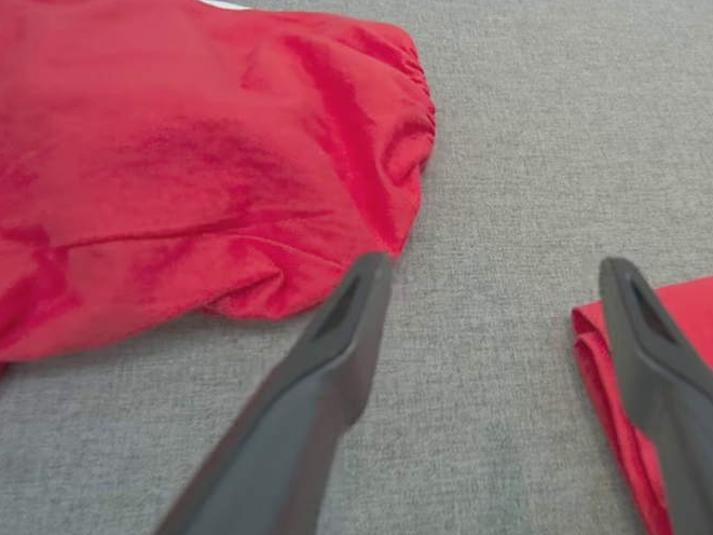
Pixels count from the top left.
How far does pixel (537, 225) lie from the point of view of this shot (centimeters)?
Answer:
18.5
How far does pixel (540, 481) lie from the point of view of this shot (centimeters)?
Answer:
14.5
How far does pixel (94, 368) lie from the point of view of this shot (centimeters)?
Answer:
16.4
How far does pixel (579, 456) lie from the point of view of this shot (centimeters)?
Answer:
14.7
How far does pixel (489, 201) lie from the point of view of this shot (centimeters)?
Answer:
19.1
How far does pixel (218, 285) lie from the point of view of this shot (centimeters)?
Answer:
15.4
